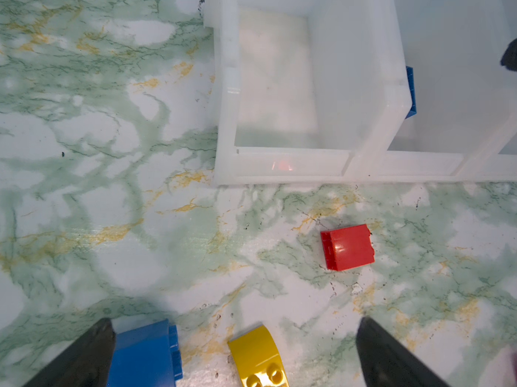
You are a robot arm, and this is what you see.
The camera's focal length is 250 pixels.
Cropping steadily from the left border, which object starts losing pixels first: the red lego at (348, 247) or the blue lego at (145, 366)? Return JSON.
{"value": "the blue lego"}

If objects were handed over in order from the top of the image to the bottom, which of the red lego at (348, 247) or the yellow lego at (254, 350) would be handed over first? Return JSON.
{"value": "the red lego"}

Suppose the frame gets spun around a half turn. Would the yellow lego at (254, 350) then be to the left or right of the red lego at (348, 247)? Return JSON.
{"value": "right"}

